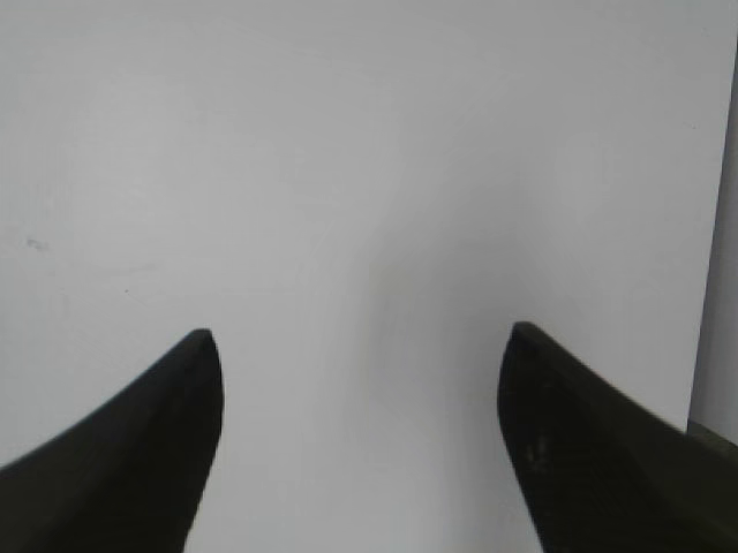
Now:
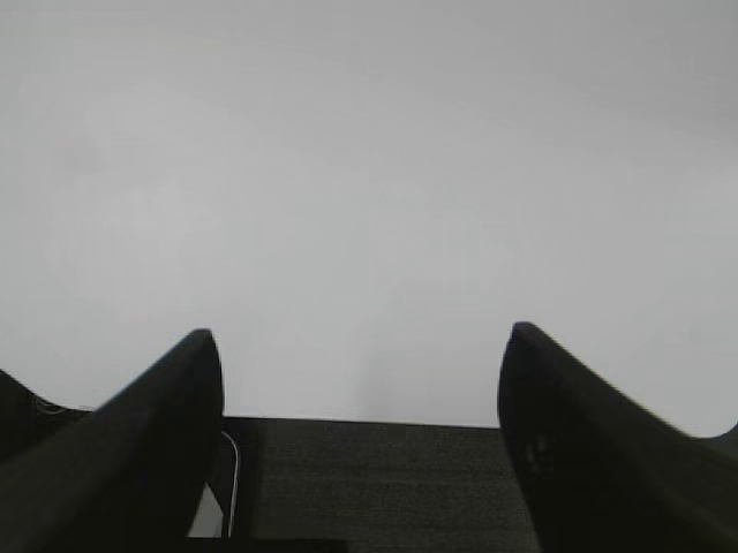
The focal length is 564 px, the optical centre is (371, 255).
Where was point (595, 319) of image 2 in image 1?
out of view
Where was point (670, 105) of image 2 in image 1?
hidden
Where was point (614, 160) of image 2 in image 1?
hidden
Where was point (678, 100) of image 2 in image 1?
hidden
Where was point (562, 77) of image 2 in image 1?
hidden
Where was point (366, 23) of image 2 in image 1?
[319, 368]
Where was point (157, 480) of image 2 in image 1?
on the gripper
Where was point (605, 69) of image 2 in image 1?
hidden
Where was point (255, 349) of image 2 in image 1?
out of view
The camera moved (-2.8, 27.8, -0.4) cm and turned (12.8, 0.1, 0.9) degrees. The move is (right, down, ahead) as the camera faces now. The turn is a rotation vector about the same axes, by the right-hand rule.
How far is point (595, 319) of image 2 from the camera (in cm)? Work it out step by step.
In image 1: out of view, so can't triangulate
Depth by eye ≈ 32.5 cm
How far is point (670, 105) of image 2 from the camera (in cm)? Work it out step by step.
In image 1: hidden, so can't triangulate
Depth by eye ≈ 34.4 cm
